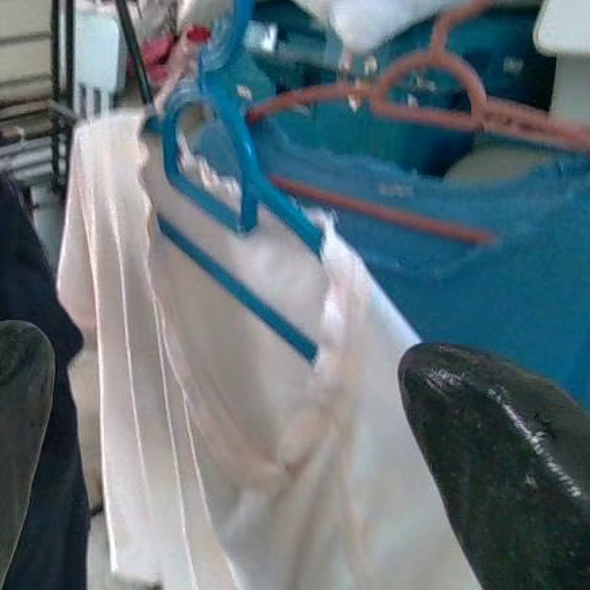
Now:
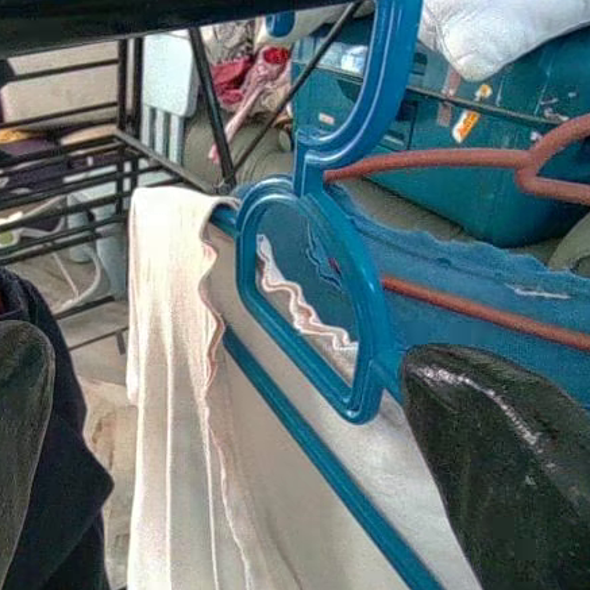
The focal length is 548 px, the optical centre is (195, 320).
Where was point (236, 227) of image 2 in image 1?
[162, 128]
